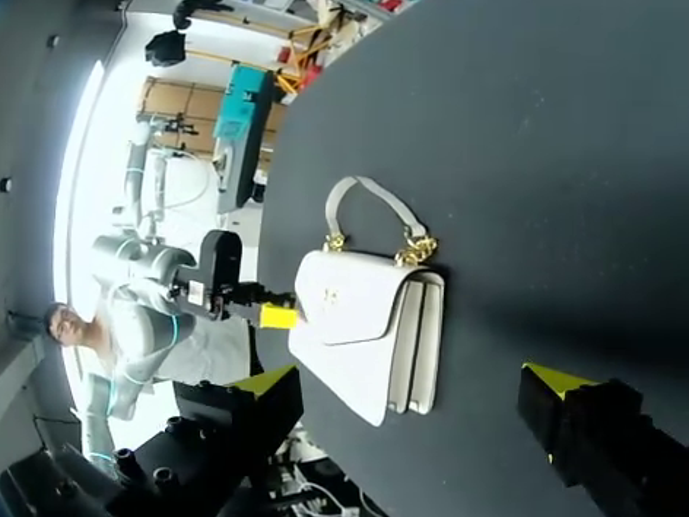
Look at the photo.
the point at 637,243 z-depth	11 cm
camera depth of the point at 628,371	11 cm
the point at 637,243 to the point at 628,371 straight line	8 cm
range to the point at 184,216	230 cm
